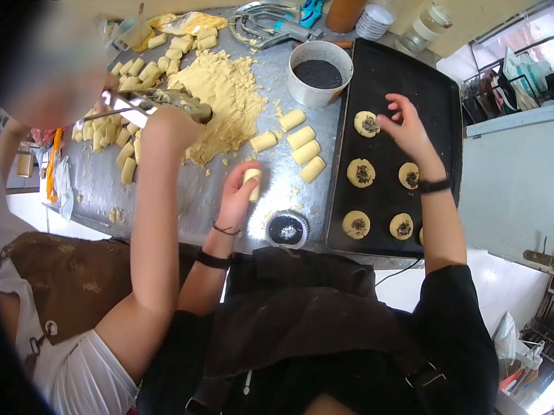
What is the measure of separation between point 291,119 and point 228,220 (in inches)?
10.96

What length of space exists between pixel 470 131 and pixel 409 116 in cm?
152.0

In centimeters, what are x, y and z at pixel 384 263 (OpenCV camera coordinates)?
(29.7, 16.0, 53.2)

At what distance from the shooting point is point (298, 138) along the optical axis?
488mm

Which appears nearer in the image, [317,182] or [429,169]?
[429,169]

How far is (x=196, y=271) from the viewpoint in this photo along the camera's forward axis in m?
0.38

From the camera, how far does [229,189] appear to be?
410 millimetres

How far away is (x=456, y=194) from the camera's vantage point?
464 mm

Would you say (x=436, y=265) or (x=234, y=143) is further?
(x=234, y=143)

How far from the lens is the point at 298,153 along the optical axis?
0.50 metres

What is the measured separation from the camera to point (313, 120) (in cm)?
52.2

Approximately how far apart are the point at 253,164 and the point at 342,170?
0.21 metres

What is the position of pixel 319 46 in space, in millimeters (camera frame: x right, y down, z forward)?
(88, -394, 406)

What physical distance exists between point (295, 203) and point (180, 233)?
325 millimetres

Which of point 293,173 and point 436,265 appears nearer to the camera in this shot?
point 436,265

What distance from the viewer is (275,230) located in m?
0.54

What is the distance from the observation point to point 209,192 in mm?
536

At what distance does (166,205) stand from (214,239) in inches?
7.29

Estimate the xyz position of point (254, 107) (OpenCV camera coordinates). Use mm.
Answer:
(-64, -252, 501)

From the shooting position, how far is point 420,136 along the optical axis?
0.29 meters

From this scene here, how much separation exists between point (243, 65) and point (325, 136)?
0.31 meters
